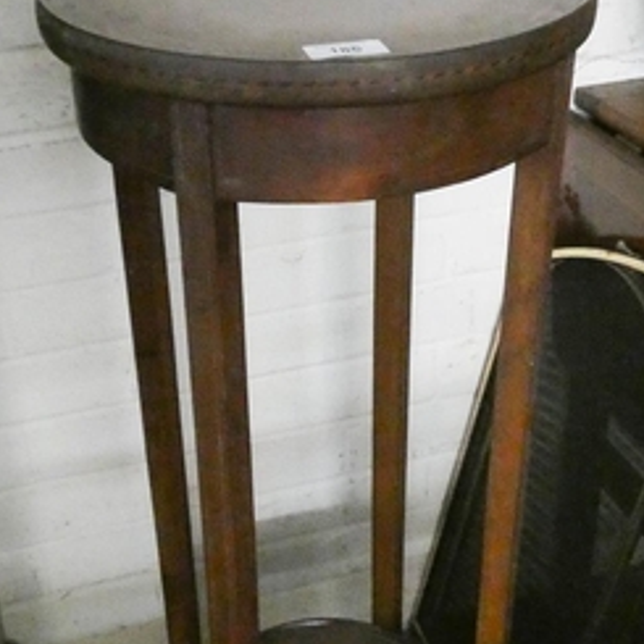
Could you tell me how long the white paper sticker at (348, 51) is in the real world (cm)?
Roughly 5.0 centimetres.
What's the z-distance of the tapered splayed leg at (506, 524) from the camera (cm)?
Roughly 134.8 centimetres.
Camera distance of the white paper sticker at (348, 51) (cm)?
Roughly 111.9 centimetres.
